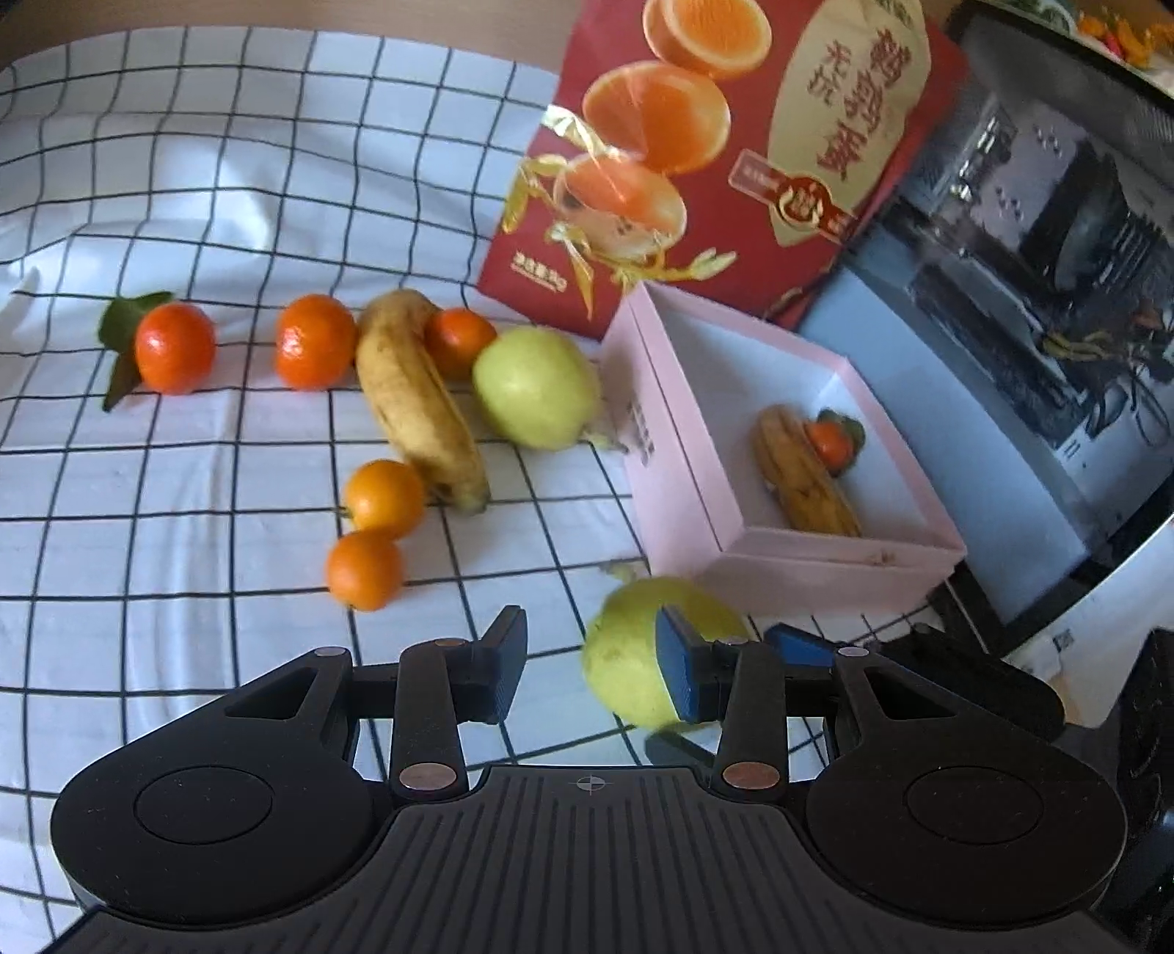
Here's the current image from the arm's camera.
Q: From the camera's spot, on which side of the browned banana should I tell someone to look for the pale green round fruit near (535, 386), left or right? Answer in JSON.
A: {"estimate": "left"}
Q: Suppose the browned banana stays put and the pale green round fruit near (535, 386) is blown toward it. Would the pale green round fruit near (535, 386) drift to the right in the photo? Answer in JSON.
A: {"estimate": "yes"}
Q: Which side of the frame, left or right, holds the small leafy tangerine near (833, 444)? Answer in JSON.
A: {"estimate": "right"}
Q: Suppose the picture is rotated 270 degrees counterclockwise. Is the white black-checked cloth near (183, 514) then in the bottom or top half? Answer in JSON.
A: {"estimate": "top"}
